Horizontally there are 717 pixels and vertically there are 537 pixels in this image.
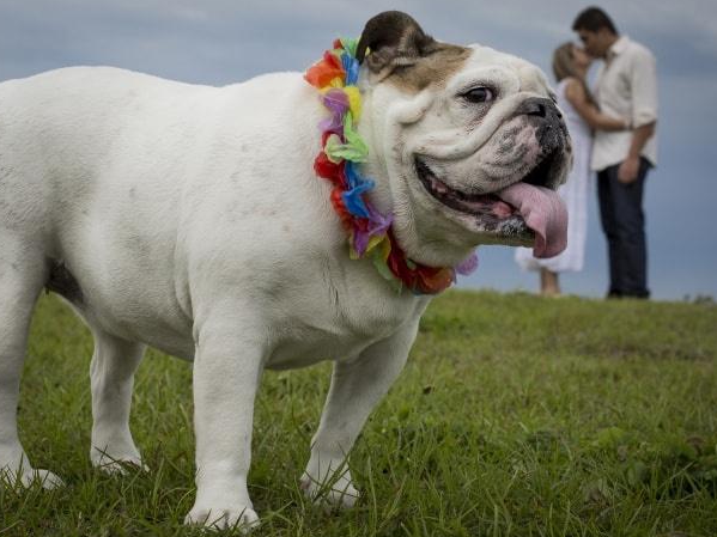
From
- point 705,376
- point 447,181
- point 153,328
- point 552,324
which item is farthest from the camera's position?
point 552,324

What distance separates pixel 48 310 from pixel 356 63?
233 inches

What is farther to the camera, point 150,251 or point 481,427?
point 481,427

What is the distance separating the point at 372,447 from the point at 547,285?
809cm

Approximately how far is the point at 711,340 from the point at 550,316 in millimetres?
1345

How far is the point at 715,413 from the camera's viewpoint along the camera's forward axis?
5.63 m

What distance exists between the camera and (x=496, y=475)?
3.69m

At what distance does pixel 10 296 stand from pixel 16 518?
807mm

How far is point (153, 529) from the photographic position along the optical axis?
3073 mm

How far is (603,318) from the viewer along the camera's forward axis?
917 centimetres

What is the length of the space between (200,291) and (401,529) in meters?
0.97

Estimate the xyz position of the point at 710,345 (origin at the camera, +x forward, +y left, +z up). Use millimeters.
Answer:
(8388, -2843, -619)

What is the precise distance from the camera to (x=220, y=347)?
3.03m

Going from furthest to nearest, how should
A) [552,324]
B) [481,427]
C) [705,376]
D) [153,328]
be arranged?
[552,324] → [705,376] → [481,427] → [153,328]

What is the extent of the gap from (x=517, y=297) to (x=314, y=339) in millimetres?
7481

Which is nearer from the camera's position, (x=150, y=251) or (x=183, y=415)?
(x=150, y=251)

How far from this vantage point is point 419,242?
10.4 ft

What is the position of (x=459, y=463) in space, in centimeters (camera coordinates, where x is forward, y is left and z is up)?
(399, -39, -75)

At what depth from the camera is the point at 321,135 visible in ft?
10.1

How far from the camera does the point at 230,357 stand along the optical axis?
3.02 metres

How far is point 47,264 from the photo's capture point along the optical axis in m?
3.74

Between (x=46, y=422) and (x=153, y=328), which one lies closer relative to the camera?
(x=153, y=328)

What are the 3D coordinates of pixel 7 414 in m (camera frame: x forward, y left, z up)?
(3.74, 1.28, -0.53)
